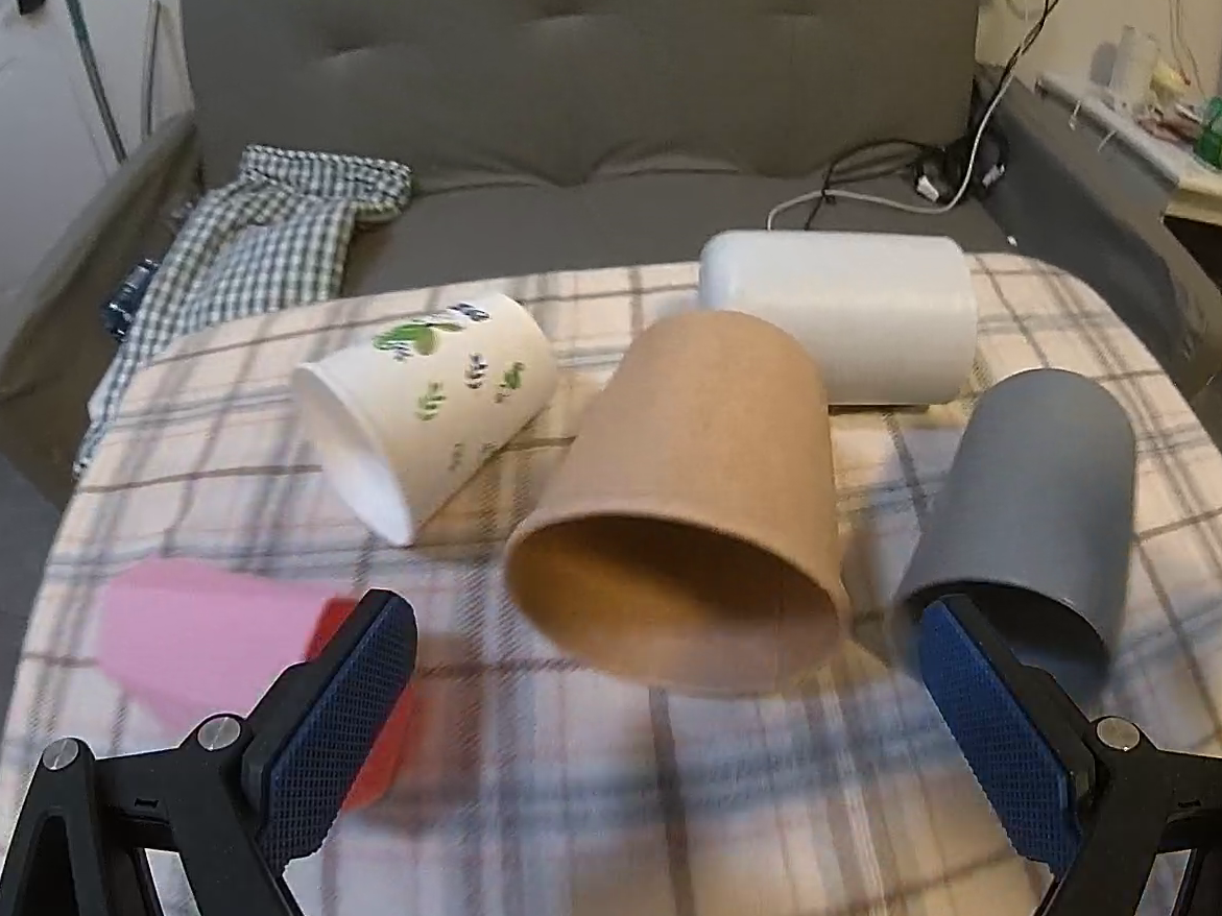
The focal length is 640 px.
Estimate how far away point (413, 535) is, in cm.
19.8
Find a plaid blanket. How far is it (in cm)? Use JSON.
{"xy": [593, 865], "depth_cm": 14.6}
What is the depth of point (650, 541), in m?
0.207
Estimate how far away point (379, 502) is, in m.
0.216
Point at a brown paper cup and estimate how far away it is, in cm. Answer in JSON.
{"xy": [674, 554], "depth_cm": 20.7}
